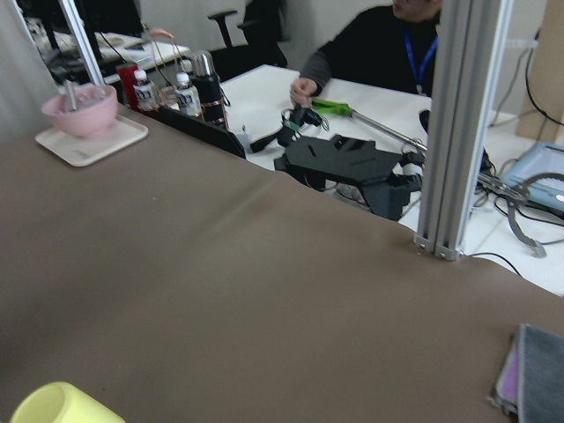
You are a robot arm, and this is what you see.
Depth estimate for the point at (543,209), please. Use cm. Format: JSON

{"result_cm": 80.4}

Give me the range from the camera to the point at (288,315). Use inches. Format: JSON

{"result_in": 22.7}

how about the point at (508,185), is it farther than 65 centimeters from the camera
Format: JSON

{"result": true}

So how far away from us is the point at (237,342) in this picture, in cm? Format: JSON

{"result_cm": 55.1}

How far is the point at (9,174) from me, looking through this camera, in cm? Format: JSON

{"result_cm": 103.6}

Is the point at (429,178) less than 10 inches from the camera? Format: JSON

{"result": false}

